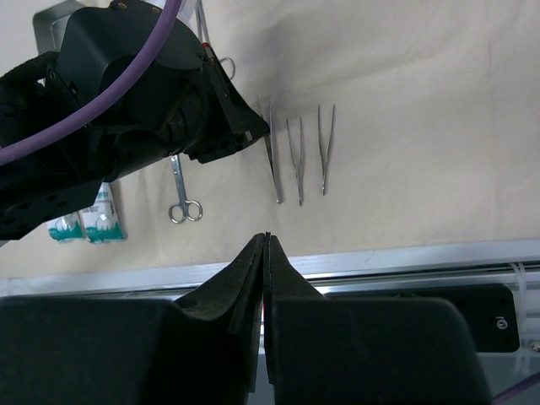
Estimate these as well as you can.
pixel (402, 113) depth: 348 mm
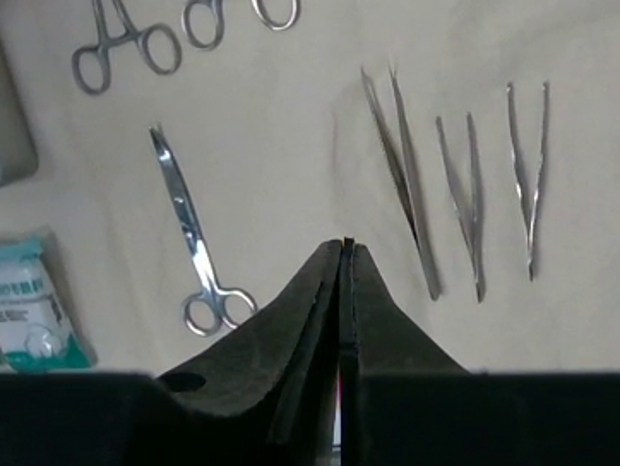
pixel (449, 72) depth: 326 mm
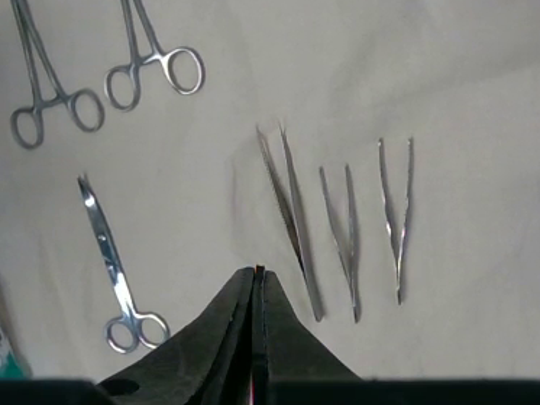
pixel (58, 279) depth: 426 mm
